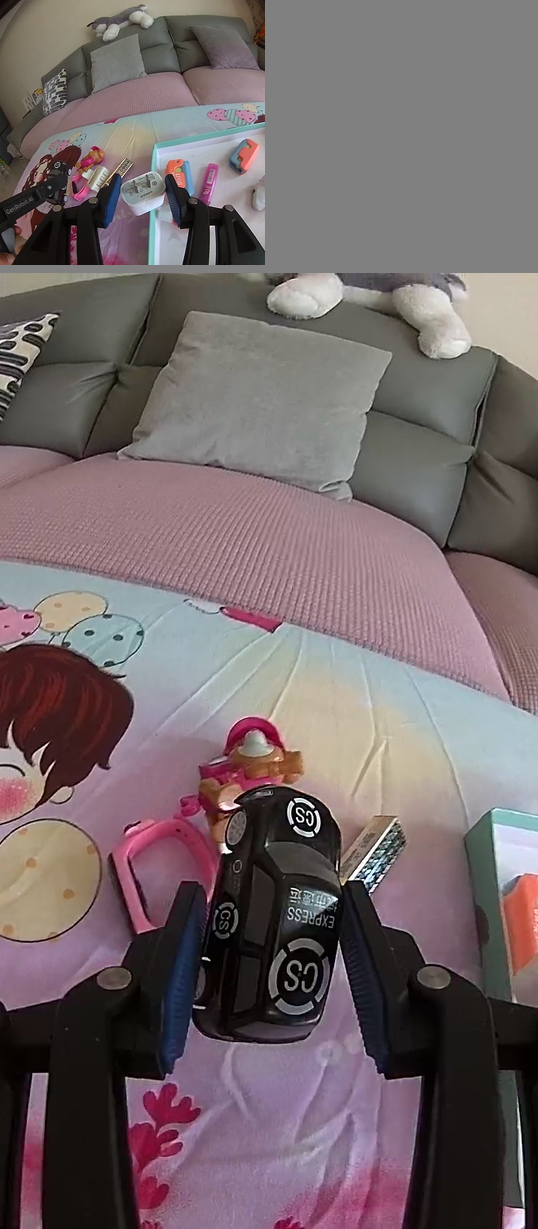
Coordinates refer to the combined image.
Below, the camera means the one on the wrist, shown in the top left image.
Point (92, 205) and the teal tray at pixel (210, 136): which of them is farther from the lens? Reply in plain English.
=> The teal tray at pixel (210, 136), by depth.
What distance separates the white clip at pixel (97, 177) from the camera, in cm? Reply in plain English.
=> It's 22.3 centimeters away.
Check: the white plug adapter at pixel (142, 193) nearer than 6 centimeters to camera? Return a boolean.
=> false
